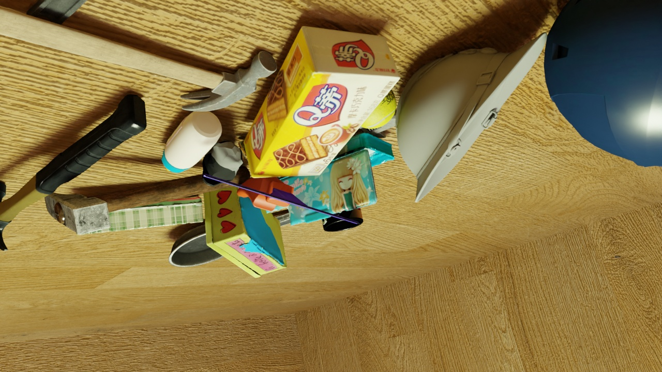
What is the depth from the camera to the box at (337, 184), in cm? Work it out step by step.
Opposite edges: (280, 179), (392, 147)
Physical span across the line of sight ~ 19.9 cm
Span in pixels = sqrt((392 - 280)**2 + (179 - 147)**2) = 116 px
Focal length ~ 470 px
Distance from the camera = focal length * physical span / span in pixels = 470 * 19.9 / 116 = 80.6 cm
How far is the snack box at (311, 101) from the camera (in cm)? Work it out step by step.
Opposite edges: (360, 33), (287, 176)
Physical span across the line of sight ~ 20.1 cm
Span in pixels = sqrt((360 - 287)**2 + (176 - 33)**2) = 161 px
Distance from the camera = focal length * physical span / span in pixels = 470 * 20.1 / 161 = 58.7 cm
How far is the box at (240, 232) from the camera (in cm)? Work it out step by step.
Opposite edges: (204, 203), (285, 261)
Physical span across the line of sight ~ 19.9 cm
Span in pixels = sqrt((285 - 204)**2 + (261 - 203)**2) = 100 px
Distance from the camera = focal length * physical span / span in pixels = 470 * 19.9 / 100 = 93.5 cm
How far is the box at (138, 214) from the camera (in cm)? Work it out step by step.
Opposite edges: (86, 233), (203, 219)
Physical span across the line of sight ~ 20.8 cm
Span in pixels = sqrt((203 - 86)**2 + (233 - 219)**2) = 118 px
Distance from the camera = focal length * physical span / span in pixels = 470 * 20.8 / 118 = 82.8 cm
